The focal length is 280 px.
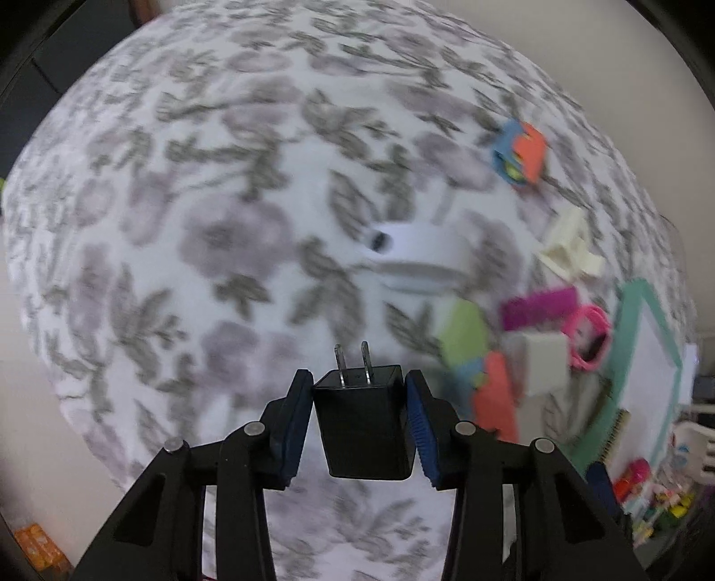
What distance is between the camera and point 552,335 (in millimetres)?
141

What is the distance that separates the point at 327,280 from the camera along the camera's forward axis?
0.15m

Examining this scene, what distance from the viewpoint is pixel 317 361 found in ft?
0.48

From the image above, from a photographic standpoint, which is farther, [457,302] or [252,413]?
[457,302]

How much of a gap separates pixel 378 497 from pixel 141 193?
0.27 meters

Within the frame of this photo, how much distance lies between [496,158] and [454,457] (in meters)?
0.21

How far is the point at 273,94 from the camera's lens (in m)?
0.16

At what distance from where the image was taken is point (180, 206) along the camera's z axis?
0.486 feet

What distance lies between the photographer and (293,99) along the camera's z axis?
16.5 cm

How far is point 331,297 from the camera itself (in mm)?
152

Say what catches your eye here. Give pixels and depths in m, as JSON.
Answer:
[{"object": "black charger", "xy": [364, 420], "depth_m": 0.104}]

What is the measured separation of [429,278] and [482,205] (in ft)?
0.25

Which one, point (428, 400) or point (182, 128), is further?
point (182, 128)

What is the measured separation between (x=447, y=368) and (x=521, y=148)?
0.582 ft

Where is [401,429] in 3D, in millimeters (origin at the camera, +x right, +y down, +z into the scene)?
(19, 51, 104)

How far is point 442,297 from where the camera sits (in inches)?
6.27

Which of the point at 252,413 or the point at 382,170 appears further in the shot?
the point at 382,170

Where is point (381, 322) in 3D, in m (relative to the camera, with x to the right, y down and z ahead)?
(0.014, 0.009, 0.154)
